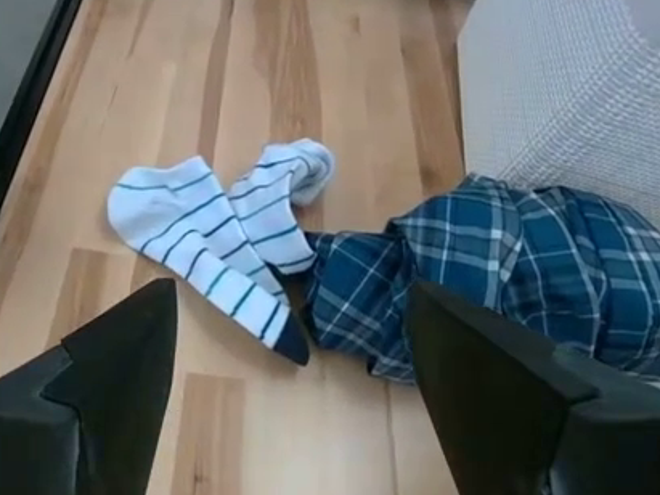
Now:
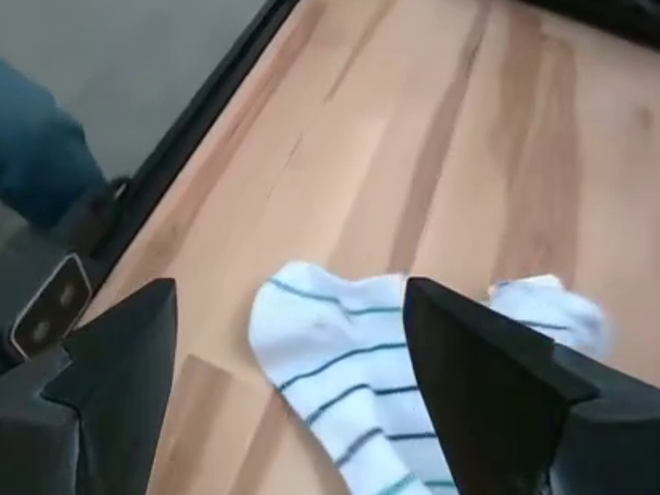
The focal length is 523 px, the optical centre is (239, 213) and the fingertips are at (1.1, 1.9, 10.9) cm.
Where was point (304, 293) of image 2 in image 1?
[143, 187]
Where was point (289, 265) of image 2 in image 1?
[128, 172]
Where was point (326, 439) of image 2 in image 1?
[175, 265]
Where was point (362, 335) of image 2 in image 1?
[185, 202]
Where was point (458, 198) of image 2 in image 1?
[237, 102]
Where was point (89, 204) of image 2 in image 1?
out of view
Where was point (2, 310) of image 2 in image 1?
out of view
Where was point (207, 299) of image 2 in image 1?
[74, 208]
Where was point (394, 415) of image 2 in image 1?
[217, 243]
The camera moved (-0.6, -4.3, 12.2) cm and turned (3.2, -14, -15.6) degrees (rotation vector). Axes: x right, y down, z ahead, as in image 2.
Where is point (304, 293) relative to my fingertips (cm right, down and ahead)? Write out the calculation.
Same point in image 1: (143, 187)
Lens distortion: small
Corrected for the turn = (143, 187) rotated by (-3.2, 14, 15.6) degrees = (277, 209)
Parallax in y = 209 − 293 = -84 px
Pixels from centre = 209 − 213 = -4 px
Depth = (focal length × move down − pixels from centre × move ahead) ÷ parallax = (523 × (-4.3) − (-4) × 12.2) ÷ (-84) = (-2248.9 − (-48.8)) ÷ (-84) = -2200.1 ÷ (-84) = 26.2 cm
Right of the camera = (x − centre x) × depth ÷ focal length = (304 − 239) × 26.2 ÷ 523 = 3.3 cm
Down from the camera = (y − centre y) × depth ÷ focal length = (293 − 213) × 26.2 ÷ 523 = 4.0 cm
From the fingertips = (right, down, depth) − fingertips = (3.3, 4.0, 26.2) − (1.1, 1.9, 10.9) = (2.2, 2.1, 15.3) cm
Would closing now pinch that exact spot? no
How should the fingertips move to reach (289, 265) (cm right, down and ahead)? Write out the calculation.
Same point in image 1: (128, 172)
Lens distortion: small
Corrected for the turn = (128, 172) rotated by (-3.2, 14, 15.6) degrees = (267, 191)
Parallax in y = 191 − 265 = -74 px
Pixels from centre = 191 − 213 = -22 px
Depth = (focal length × move down − pixels from centre × move ahead) ÷ parallax = (523 × (-4.3) − (-22) × 12.2) ÷ (-74) = (-2248.9 − (-268.4)) ÷ (-74) = -1980.5 ÷ (-74) = 26.8 cm
Right of the camera = (x − centre x) × depth ÷ focal length = (289 − 239) × 26.8 ÷ 523 = 2.6 cm
Down from the camera = (y − centre y) × depth ÷ focal length = (265 − 213) × 26.8 ÷ 523 = 2.7 cm
From the fingertips = (right, down, depth) − fingertips = (2.6, 2.7, 26.8) − (1.1, 1.9, 10.9) = (1.5, 0.8, 15.9) cm
Would closing now pinch that exact spot? no
